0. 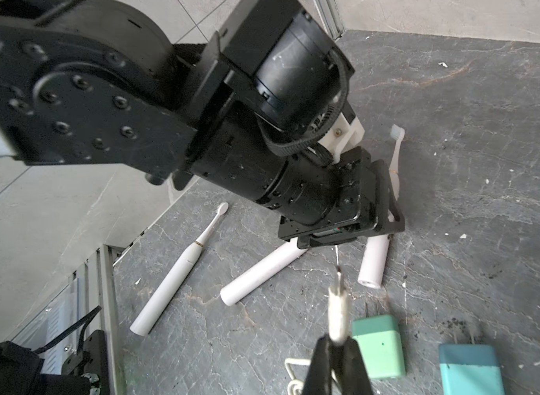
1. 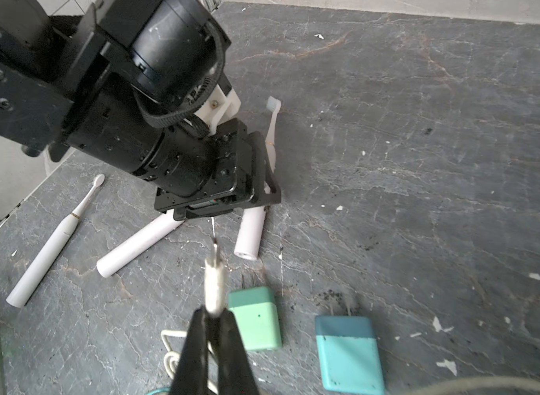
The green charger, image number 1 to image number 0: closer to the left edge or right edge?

right edge

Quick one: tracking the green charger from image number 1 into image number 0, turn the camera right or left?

right

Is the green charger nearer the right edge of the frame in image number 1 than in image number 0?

no

